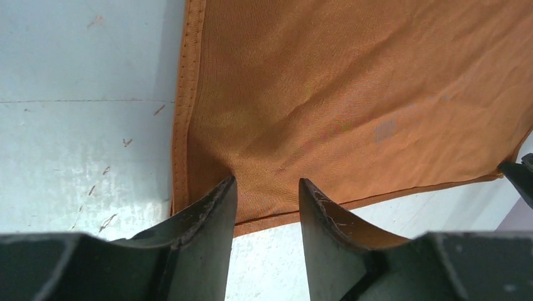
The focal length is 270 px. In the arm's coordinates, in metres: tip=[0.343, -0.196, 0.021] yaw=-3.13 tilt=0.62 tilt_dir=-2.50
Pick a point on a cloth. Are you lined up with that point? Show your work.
Cloth: at (361, 95)
Going straight down, the gripper lands at: (256, 174)
Gap right in the image ≈ 0.076 m
Gap up in the image ≈ 0.034 m
Image right, in the arm's axes = (cos(yaw), sin(yaw)) = (cos(-3.13), sin(-3.13)) = (-1.000, -0.012)
Image up, in the arm's axes = (-sin(yaw), cos(yaw)) = (0.012, -1.000)
Move = gap right × image right + gap up × image up = 0.076 × (-1.000, -0.012) + 0.034 × (0.012, -1.000) = (-0.076, -0.035) m
New position = tip + move = (0.343, -0.196) + (-0.076, -0.035) = (0.267, -0.231) m
Length of the move = √((-0.076)² + (-0.035)²) = 0.084 m
Lined up (within 0.02 m)? 0.084 ≥ 0.02, so no
